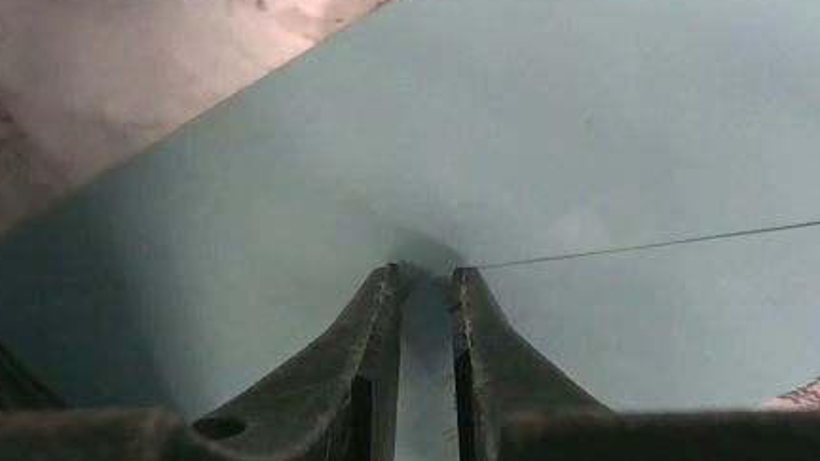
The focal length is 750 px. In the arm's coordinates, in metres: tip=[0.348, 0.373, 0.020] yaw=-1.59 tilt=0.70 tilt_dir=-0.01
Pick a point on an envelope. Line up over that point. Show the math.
Envelope: at (674, 109)
Where the gripper would land: (434, 282)
Gap right in the image ~ 0.047 m
Gap up in the image ~ 0.035 m
Image right, in the arm's axes = (cos(yaw), sin(yaw)) = (cos(-1.59), sin(-1.59)) = (-0.019, -1.000)
Image up, in the arm's axes = (-sin(yaw), cos(yaw)) = (1.000, -0.019)
Move = gap right * image right + gap up * image up = 0.047 * (-0.019, -1.000) + 0.035 * (1.000, -0.019) = (0.034, -0.048) m
New position = tip + move = (0.348, 0.373) + (0.034, -0.048) = (0.382, 0.325) m
Length of the move = sqrt(0.034**2 + (-0.048)**2) = 0.059 m
Lined up before the move (within 0.02 m)? 0.059 >= 0.02, so no
